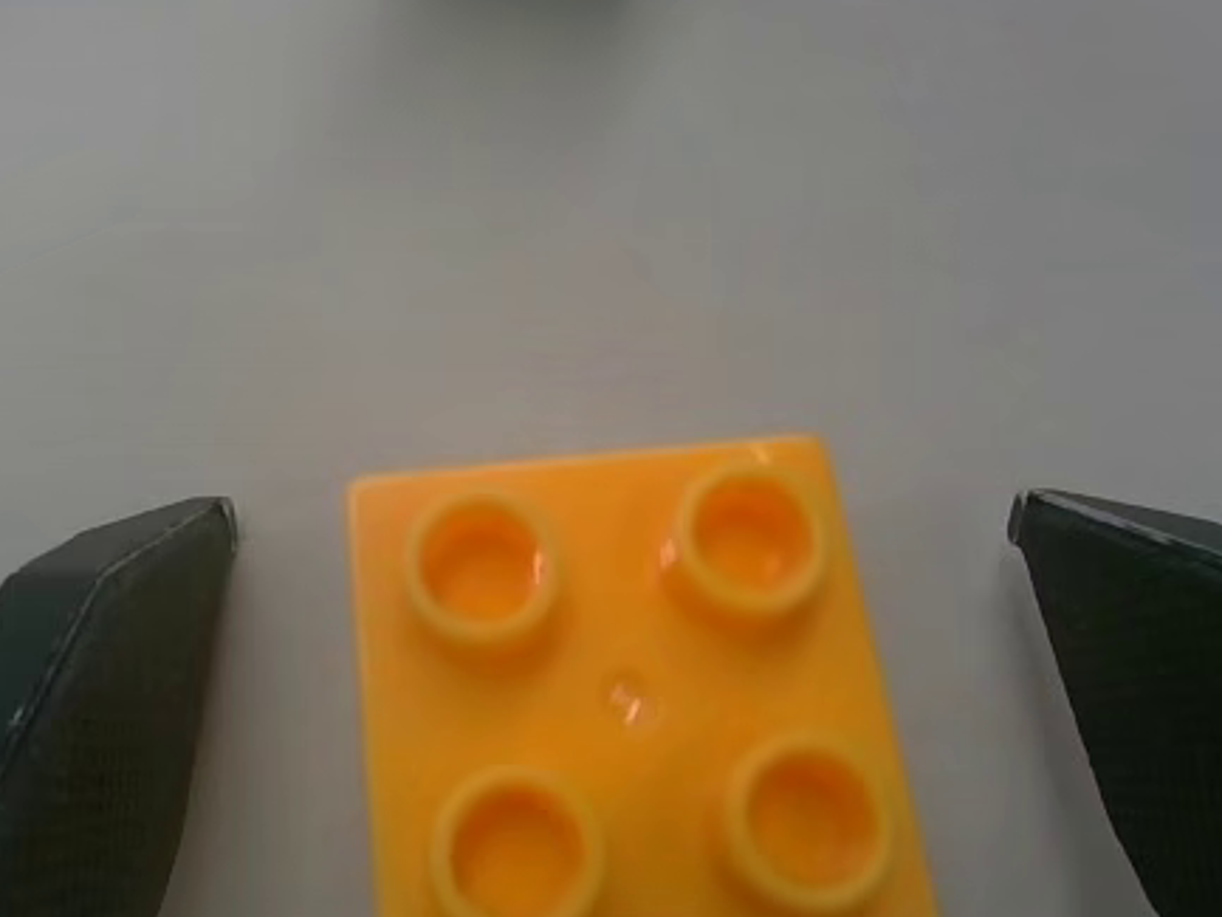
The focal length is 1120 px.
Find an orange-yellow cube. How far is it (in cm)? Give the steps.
Location: (636, 766)
Opposite edges: (365, 752), (881, 695)
Span in pixels = sqrt((881 - 365)^2 + (752 - 695)^2) = 519 px
True span: about 3.4 cm
Depth = focal length * true span / span in pixels = 1120 * 3.4 / 519 = 7.3 cm
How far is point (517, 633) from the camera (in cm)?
7.4
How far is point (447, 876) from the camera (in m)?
0.066
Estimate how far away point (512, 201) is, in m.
0.118
